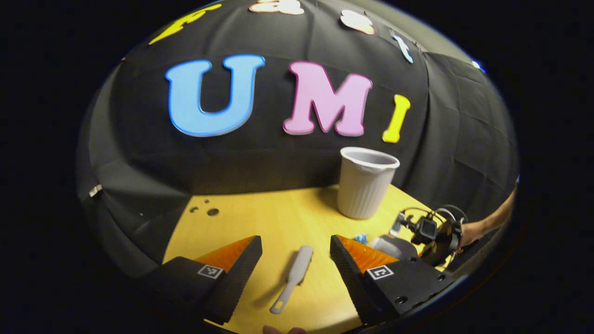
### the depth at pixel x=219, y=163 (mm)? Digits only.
413

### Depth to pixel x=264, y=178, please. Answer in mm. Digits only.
508

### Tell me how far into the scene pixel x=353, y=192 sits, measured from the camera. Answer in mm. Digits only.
432

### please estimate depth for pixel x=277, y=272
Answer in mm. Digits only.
276

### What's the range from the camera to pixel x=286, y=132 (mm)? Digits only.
413

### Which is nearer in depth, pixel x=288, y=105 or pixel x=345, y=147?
pixel x=288, y=105

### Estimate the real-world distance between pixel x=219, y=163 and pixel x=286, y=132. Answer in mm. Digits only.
230

